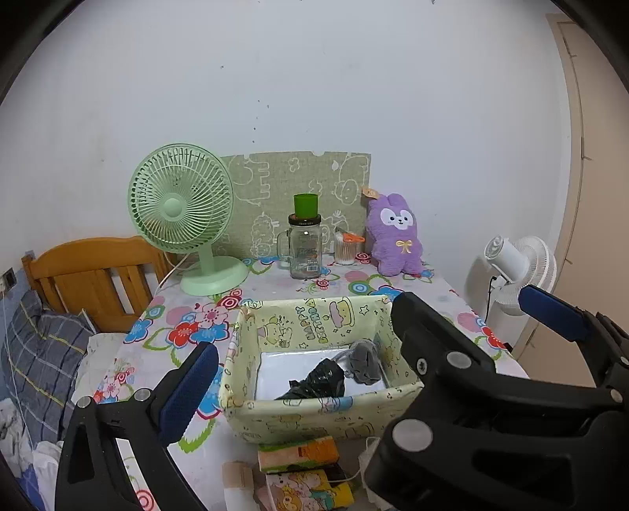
point-to-point distance the spot at pixel (520, 201)–the sponges at (299, 454) - 105 cm.
greater camera distance (the spot at pixel (468, 191), the box at (315, 423)) - The spot at pixel (468, 191).
the box at (315, 423) → the spot at pixel (164, 138) length - 69 cm.
depth at the sponges at (299, 454) - 17 cm.
distance camera to the spot at pixel (477, 326) - 39 cm.
